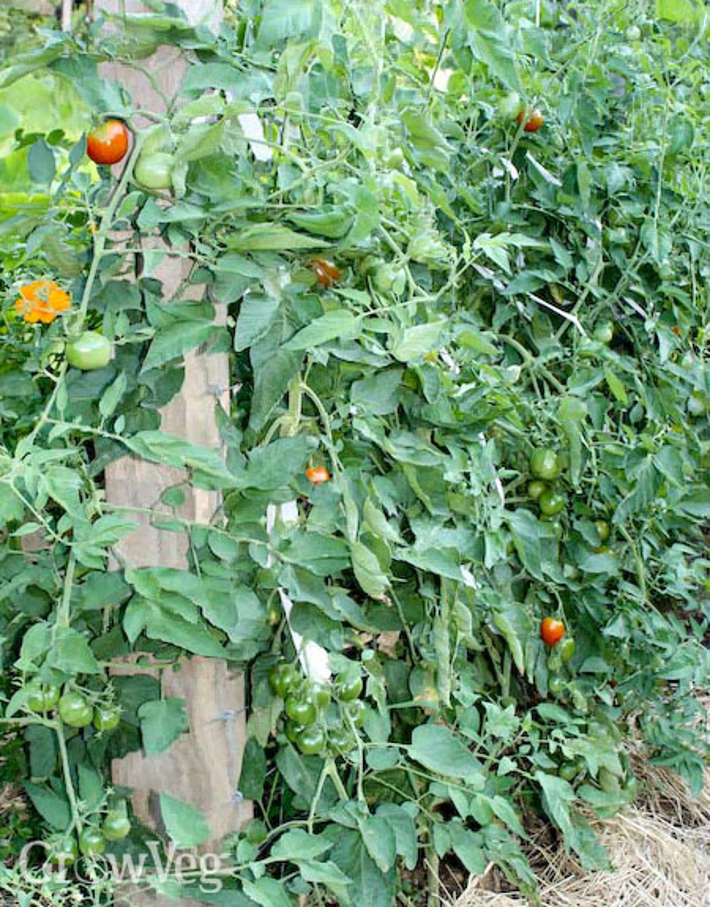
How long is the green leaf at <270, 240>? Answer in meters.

0.08 metres.

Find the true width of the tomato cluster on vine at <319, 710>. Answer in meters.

0.08 metres.

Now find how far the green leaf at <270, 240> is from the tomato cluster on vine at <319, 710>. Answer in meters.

0.42 metres.

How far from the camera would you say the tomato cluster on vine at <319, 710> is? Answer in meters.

1.29 metres.

